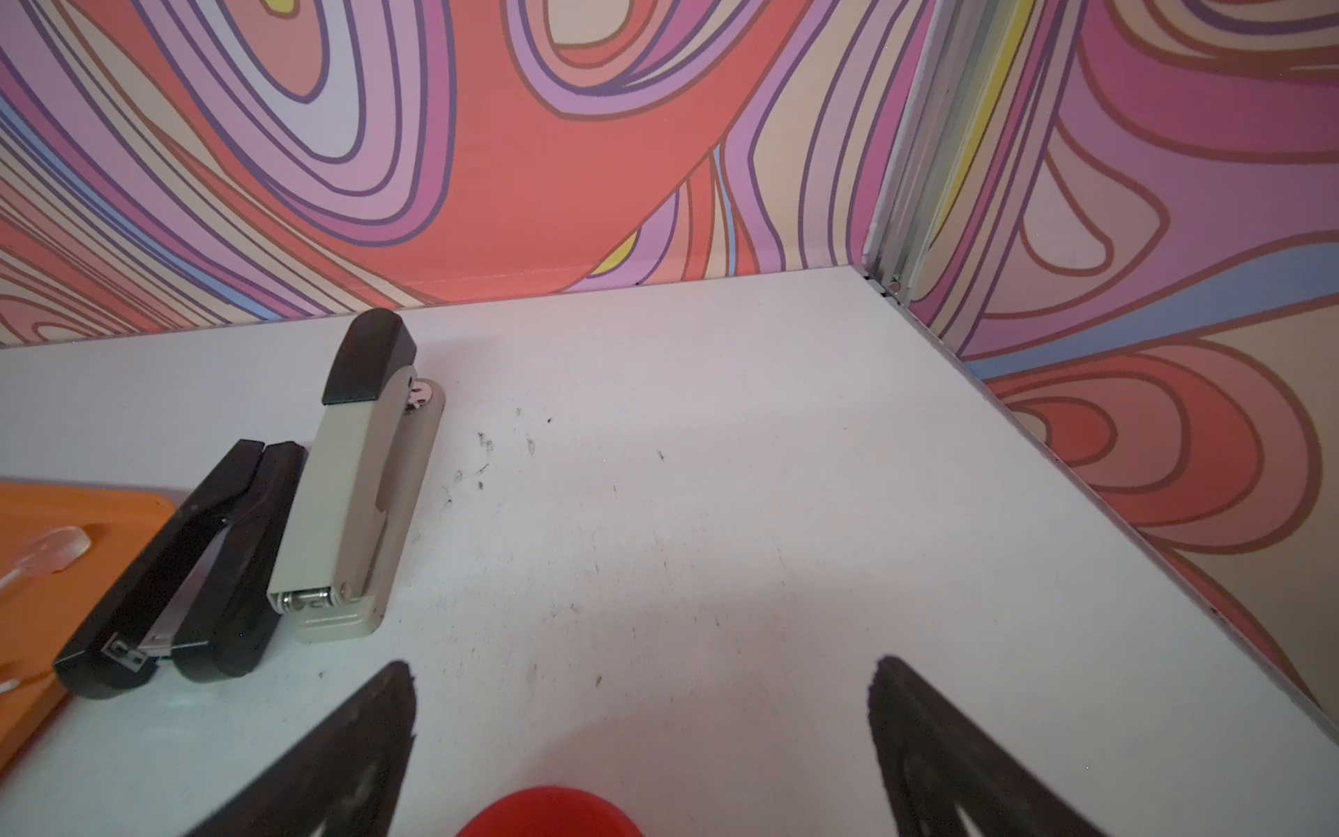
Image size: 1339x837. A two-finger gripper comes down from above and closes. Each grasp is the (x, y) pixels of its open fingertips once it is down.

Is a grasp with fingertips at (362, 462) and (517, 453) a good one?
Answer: No

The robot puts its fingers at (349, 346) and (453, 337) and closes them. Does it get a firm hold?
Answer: No

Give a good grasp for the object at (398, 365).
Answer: [[313, 416], [433, 481]]

